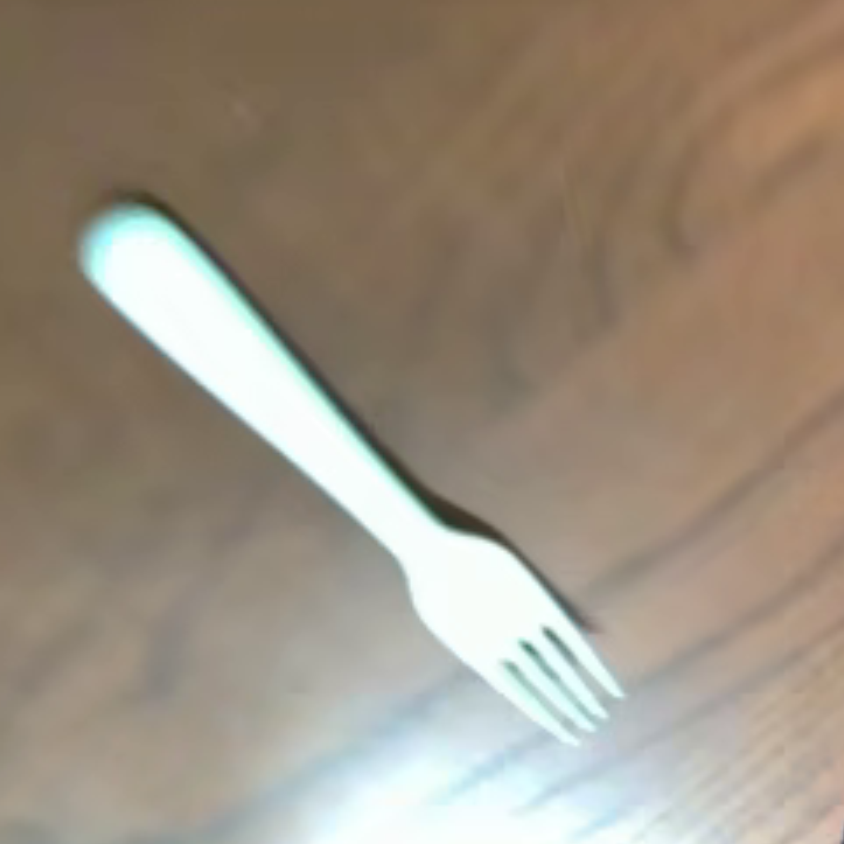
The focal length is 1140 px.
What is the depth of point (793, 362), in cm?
27.2
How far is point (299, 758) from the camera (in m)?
0.277
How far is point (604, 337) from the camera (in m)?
0.270
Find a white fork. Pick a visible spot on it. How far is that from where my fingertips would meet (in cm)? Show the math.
Where the fingertips would meet: at (323, 839), depth ≈ 9.5 cm
White fork: at (488, 607), depth ≈ 27.4 cm
Forward = object depth - fingertip depth = 27.4 - 9.5 = 17.9 cm
Right of the fingertips ≈ 3.9 cm
Down from the fingertips ≈ 1.0 cm
Total distance = sqrt(forward^2 + right^2 + down^2) = sqrt(17.9^2 + 3.9^2 + 1.0^2) = 18.3 cm
